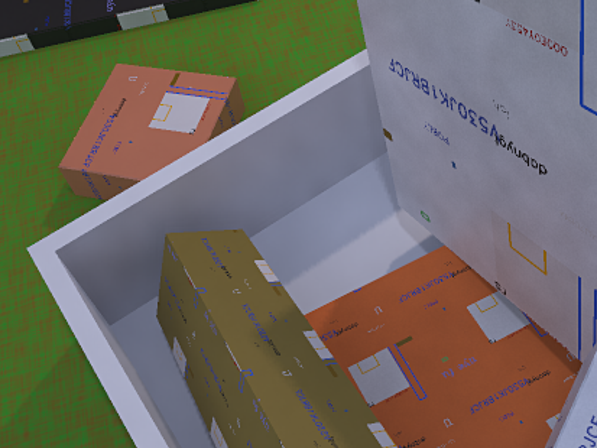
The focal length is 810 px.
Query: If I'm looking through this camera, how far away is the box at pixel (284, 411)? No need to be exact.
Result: ~280 millimeters
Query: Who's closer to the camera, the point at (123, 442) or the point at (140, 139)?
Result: the point at (123, 442)
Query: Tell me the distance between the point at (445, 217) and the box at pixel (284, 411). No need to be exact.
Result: ~127 millimeters
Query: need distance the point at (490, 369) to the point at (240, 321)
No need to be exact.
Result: ~108 millimeters
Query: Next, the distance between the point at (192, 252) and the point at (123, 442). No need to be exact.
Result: ~99 millimeters
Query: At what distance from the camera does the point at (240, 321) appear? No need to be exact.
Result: ~323 millimeters
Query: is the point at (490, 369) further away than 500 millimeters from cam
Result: no
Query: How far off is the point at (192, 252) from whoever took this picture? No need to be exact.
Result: ~364 millimeters
